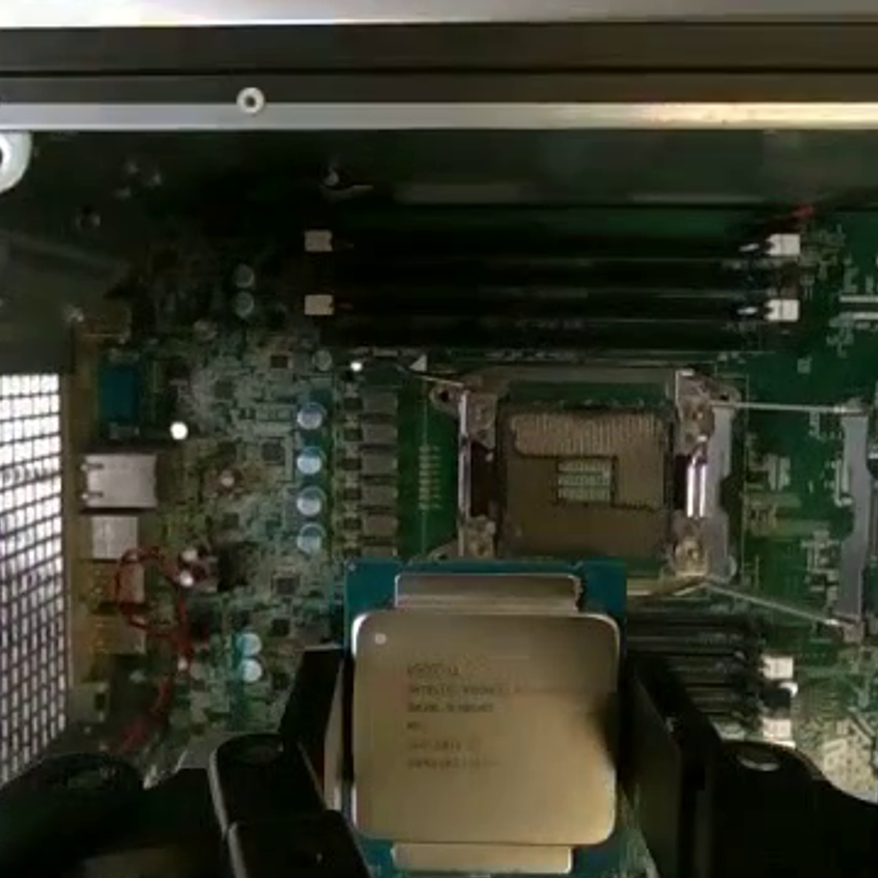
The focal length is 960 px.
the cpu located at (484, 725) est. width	3.9 cm
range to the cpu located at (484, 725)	14.0 cm
